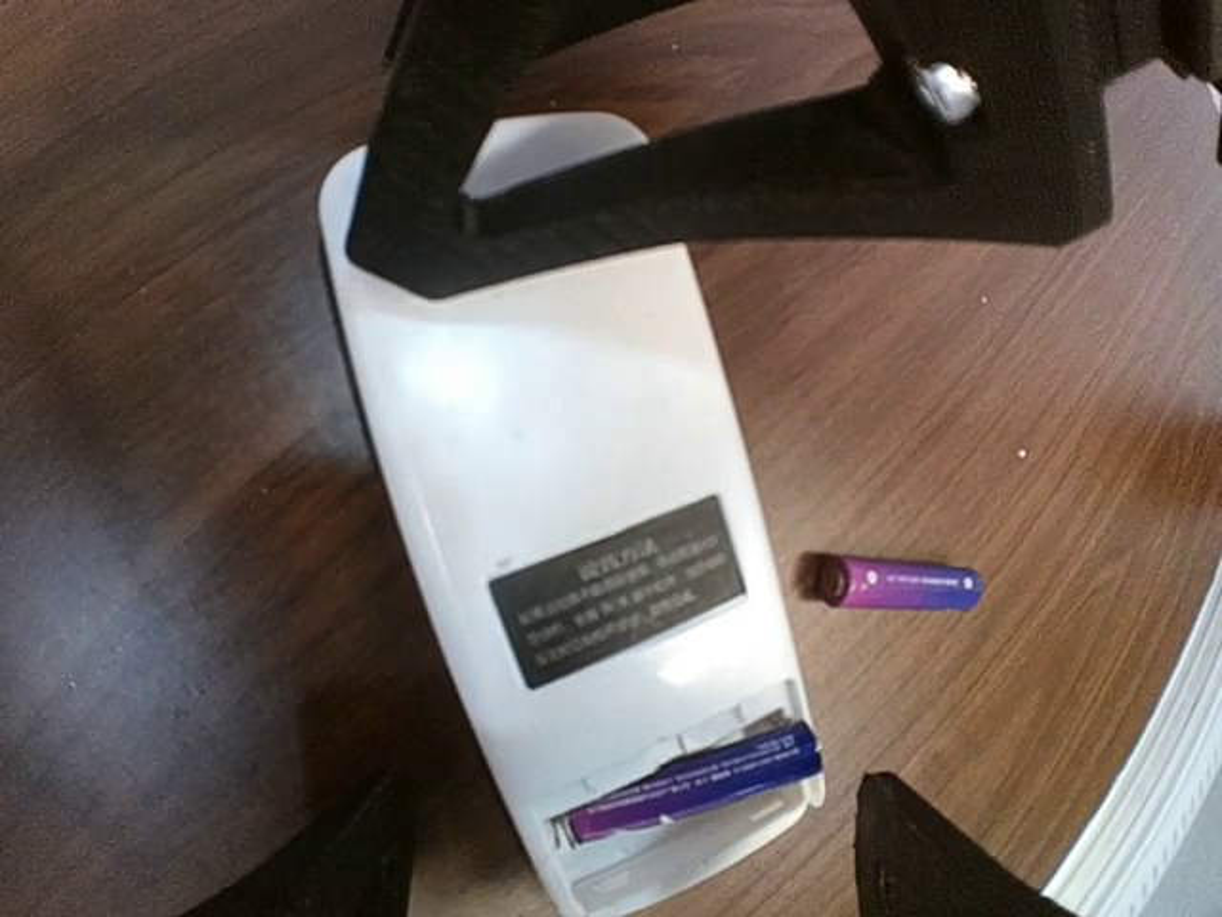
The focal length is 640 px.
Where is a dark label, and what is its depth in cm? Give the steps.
Pixel: (604, 597)
Endpoints: (508, 636), (732, 550)
Apparent span = √((732 − 508)² + (636 − 550)²) = 240 px
Actual span ≈ 3.6 cm
Depth = focal length × actual span ÷ apparent span = 640 × 3.6 ÷ 240 = 9.6 cm
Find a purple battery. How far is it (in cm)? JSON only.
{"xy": [774, 759], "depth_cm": 9.6}
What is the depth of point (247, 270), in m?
0.087
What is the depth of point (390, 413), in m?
0.081
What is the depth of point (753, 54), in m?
0.123
